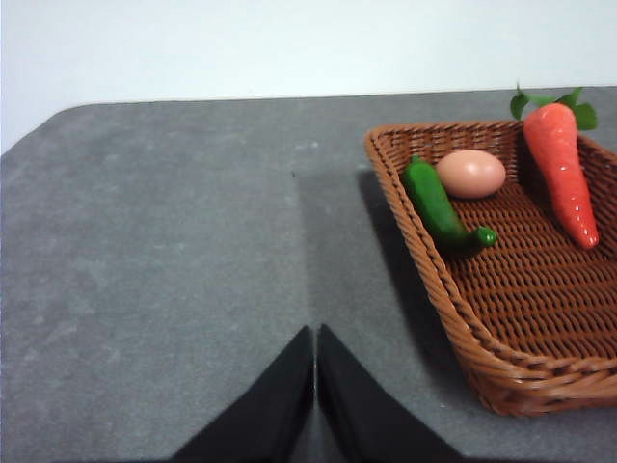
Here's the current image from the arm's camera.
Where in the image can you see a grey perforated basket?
I don't see a grey perforated basket.
In three-dimensional space, how far apart are the carrot located at (564, 170) and pixel (49, 61)?
about 27.3 inches
Tell me whether pixel (274, 414) is closer to the camera than pixel (411, 250).
yes
Tell me the distance from the camera to pixel (465, 438).
about 8.8 inches
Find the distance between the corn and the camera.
I can't spot any corn.
Give a pixel on the basket, and its distance along the optical axis in inches.
(464, 318), 8.0 inches
Find the bare gray table. Give the pixel, then the depth in inches.
(174, 250), 14.2 inches
